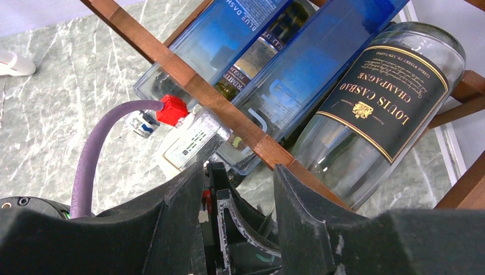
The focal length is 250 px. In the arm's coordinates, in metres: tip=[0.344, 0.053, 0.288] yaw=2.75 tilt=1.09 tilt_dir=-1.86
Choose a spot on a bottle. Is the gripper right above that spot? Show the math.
Bottle: at (379, 108)
Where the gripper would land: (274, 182)
Error right in the picture ≈ 0.102 m
Error up in the picture ≈ 0.050 m
Picture right, in the arm's axes = (cos(yaw), sin(yaw)) = (cos(2.75), sin(2.75)) = (-0.924, 0.382)
Picture up, in the arm's axes = (-sin(yaw), cos(yaw)) = (-0.382, -0.924)
Move = error right · picture right + error up · picture up = 0.102 · (-0.924, 0.382) + 0.050 · (-0.382, -0.924) = (-0.113, -0.007) m
Goal = tip + move = (0.344, 0.053) + (-0.113, -0.007) = (0.231, 0.046) m
Distance to move = √((-0.113)² + (-0.007)²) = 0.113 m
Lined up (within 0.02 m)? 0.113 ≥ 0.02, so no
